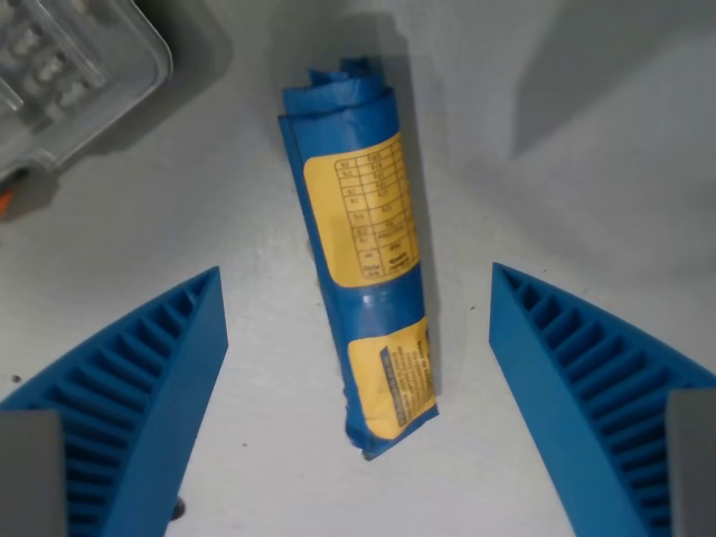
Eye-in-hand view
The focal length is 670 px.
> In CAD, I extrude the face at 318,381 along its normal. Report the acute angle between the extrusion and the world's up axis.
0 deg
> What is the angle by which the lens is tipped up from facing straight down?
25 deg
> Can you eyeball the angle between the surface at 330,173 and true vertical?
71 deg
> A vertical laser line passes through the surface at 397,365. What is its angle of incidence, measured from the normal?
12 deg
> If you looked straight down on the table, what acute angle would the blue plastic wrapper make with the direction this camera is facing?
7 deg
